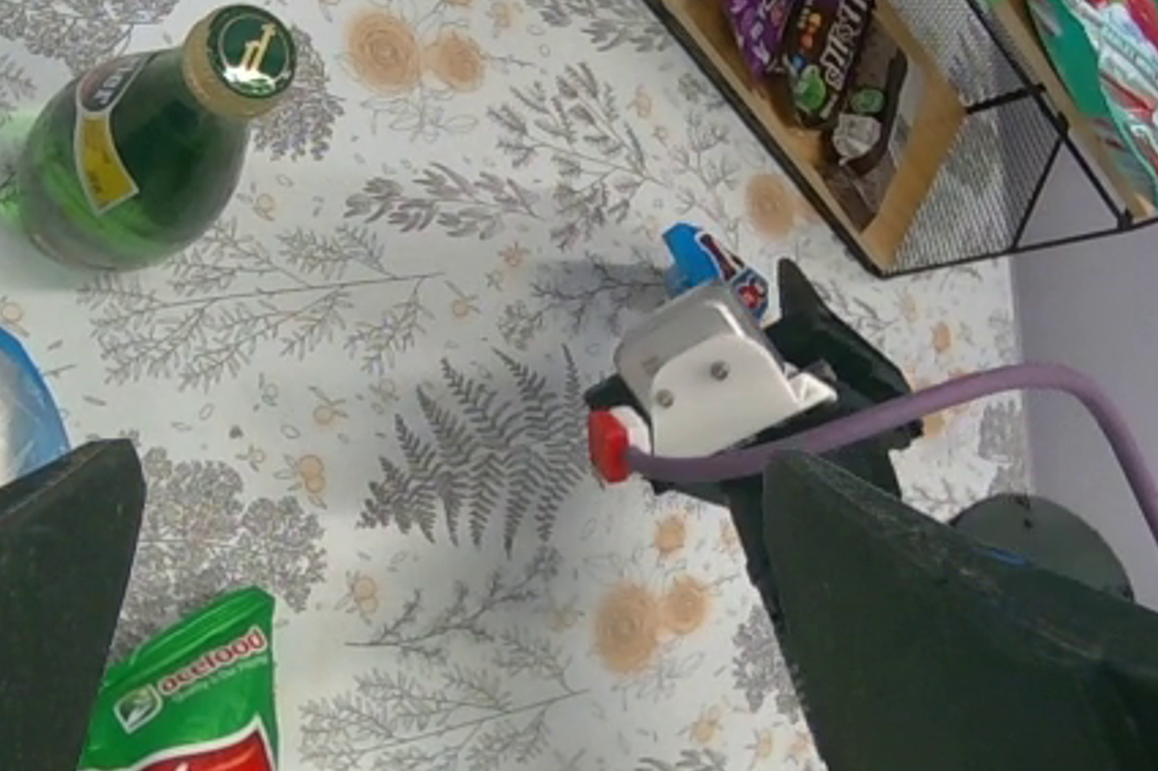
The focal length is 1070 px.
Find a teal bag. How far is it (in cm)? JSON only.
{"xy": [1137, 4], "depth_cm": 50.3}
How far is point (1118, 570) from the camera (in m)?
0.302
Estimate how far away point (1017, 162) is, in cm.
78.4
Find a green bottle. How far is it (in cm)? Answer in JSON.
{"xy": [132, 164], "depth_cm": 32.0}
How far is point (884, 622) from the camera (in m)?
0.109
